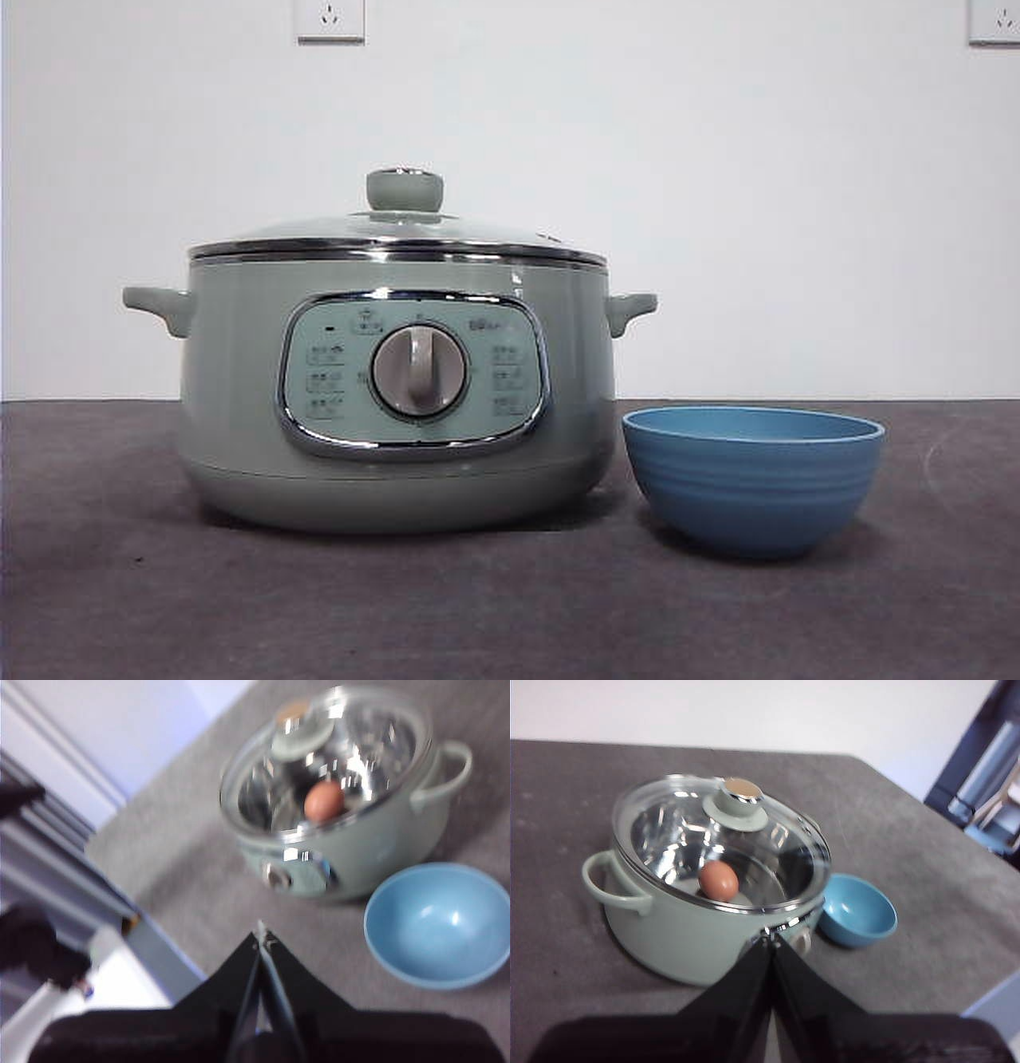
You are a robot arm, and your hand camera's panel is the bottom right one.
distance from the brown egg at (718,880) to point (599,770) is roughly 0.410 metres
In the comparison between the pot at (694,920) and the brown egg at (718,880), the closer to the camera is the pot.
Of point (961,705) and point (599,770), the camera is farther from point (961,705).
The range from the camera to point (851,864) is 0.680 metres.
